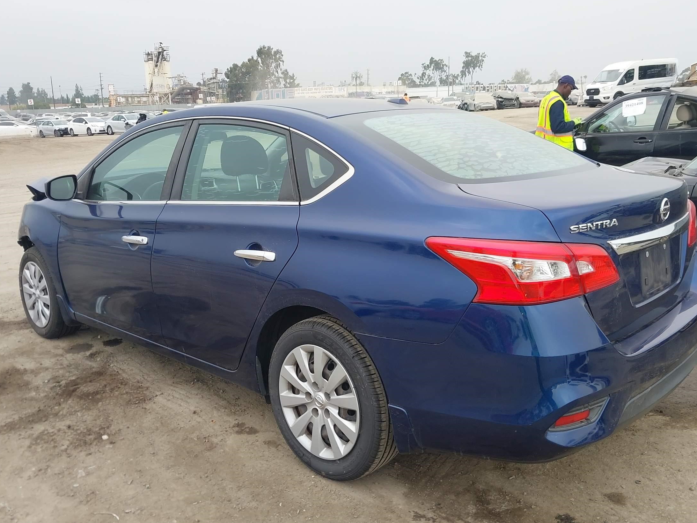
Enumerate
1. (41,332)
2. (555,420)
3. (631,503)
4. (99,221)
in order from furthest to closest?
(41,332) > (99,221) > (631,503) > (555,420)

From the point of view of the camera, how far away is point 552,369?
225cm

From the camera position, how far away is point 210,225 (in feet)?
10.7

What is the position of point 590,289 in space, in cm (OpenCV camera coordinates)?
(86, 10, 233)

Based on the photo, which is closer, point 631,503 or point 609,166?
point 631,503

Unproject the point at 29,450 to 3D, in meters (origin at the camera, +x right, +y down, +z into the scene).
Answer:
(-1.62, 0.96, 3.35)

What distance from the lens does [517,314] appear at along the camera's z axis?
226 centimetres

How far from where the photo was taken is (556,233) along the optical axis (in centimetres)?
230

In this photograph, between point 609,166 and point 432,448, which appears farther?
point 609,166

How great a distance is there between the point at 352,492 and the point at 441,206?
52.5 inches

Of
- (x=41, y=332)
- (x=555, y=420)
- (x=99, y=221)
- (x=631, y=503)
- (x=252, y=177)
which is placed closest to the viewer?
(x=555, y=420)

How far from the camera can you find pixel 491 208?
7.86ft

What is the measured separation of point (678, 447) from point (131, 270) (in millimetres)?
3009

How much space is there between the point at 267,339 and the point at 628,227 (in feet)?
5.49

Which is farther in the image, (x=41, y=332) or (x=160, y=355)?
(x=41, y=332)

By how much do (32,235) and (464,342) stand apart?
363cm

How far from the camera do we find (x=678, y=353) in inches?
106

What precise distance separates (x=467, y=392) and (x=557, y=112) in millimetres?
6196

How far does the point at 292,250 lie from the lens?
9.40 feet

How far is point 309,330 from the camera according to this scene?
2.82m

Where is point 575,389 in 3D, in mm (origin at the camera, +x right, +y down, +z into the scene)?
(787, 443, 2273)

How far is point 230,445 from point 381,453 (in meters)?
0.97

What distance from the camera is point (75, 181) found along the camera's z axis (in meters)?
4.39
